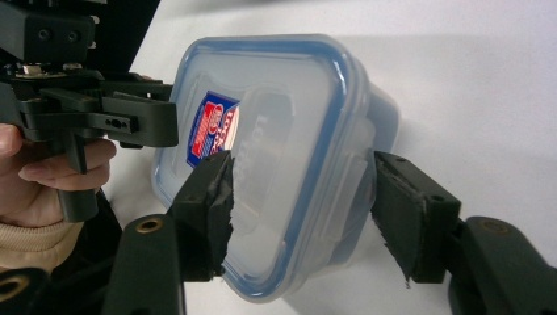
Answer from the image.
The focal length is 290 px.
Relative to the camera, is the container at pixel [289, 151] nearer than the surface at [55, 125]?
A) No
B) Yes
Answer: B) Yes
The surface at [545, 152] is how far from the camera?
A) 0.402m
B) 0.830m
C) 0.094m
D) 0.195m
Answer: C) 0.094m
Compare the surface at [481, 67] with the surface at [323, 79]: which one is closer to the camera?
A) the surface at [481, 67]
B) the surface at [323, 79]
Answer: B) the surface at [323, 79]
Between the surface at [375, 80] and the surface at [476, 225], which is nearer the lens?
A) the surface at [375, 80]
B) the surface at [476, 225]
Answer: B) the surface at [476, 225]
